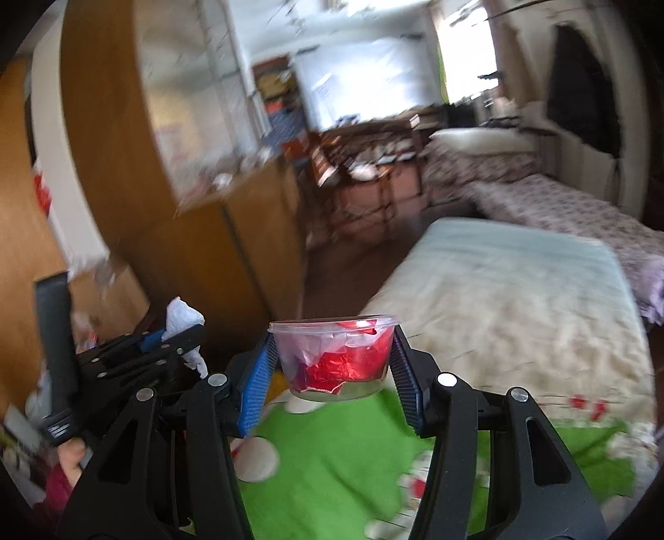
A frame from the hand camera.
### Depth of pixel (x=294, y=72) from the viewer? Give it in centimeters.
281.4 centimeters

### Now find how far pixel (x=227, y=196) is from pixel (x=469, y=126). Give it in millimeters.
3136 millimeters

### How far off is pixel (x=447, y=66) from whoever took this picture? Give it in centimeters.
228.8 centimeters

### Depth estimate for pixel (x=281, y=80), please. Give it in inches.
114.7 inches

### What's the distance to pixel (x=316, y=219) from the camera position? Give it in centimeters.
221.8 centimeters

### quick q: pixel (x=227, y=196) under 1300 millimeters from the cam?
yes

